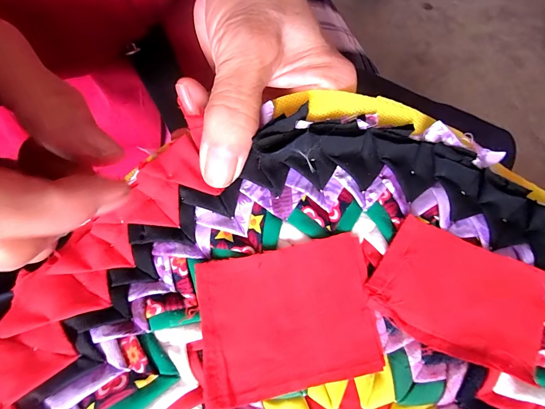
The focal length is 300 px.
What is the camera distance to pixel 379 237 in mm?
139

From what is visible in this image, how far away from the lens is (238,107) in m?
0.12

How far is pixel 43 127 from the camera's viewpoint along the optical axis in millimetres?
109

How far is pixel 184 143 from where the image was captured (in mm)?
140

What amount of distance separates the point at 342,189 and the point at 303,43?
70 millimetres

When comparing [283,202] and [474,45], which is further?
[474,45]

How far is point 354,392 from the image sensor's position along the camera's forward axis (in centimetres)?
12.9

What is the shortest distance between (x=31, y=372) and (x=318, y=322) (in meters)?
0.12

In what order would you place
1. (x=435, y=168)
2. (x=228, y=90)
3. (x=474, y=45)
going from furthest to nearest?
(x=474, y=45), (x=435, y=168), (x=228, y=90)

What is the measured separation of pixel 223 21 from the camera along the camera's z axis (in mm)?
123

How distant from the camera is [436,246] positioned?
135 millimetres

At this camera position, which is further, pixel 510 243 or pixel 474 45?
pixel 474 45

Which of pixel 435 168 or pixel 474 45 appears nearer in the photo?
pixel 435 168

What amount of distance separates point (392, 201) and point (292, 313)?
0.07m

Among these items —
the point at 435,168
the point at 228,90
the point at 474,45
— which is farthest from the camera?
the point at 474,45

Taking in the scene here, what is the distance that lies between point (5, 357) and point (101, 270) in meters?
0.05

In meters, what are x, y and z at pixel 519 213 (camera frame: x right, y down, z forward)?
(0.116, 0.004, 0.140)

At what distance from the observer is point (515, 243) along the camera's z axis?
13.7 cm

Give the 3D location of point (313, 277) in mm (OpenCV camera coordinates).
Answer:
(18, 31, 131)

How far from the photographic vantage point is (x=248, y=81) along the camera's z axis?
12.2 cm

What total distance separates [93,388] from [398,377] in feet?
0.40

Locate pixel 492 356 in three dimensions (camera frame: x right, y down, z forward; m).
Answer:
(0.087, 0.060, 0.122)

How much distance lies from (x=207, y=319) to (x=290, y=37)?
0.13 meters
